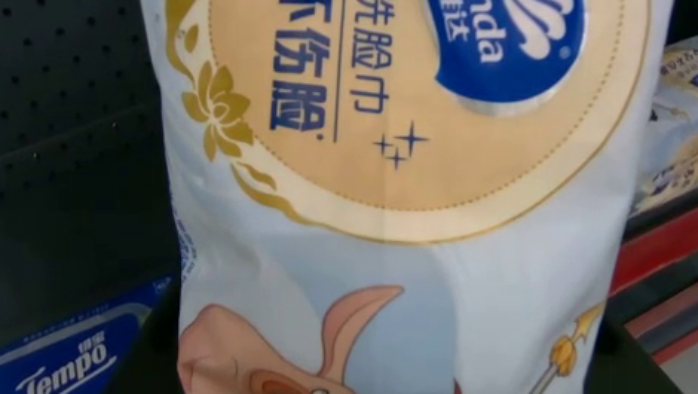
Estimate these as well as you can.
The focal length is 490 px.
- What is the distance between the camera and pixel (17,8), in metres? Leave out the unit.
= 0.36
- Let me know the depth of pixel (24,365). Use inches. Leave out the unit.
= 11
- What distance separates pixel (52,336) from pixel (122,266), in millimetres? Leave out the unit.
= 96
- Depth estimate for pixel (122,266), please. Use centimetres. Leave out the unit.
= 39
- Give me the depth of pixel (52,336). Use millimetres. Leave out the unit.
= 304
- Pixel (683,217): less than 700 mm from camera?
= Yes.
